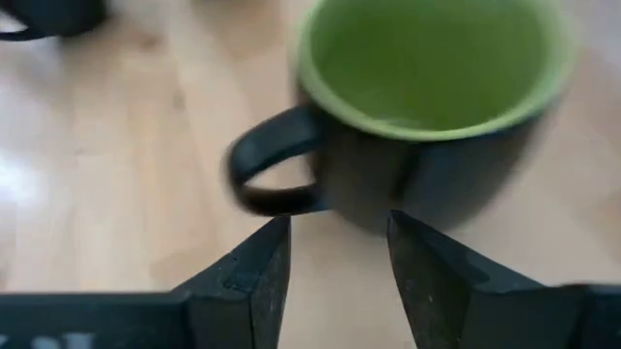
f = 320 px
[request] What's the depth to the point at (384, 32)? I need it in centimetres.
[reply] around 14.4 cm
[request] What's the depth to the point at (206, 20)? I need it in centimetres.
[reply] around 29.8 cm
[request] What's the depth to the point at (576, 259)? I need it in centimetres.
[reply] around 15.9 cm
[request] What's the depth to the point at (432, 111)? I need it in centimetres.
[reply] around 16.3 cm
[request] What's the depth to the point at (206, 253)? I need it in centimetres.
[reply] around 19.1 cm
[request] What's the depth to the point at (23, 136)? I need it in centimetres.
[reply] around 26.4 cm
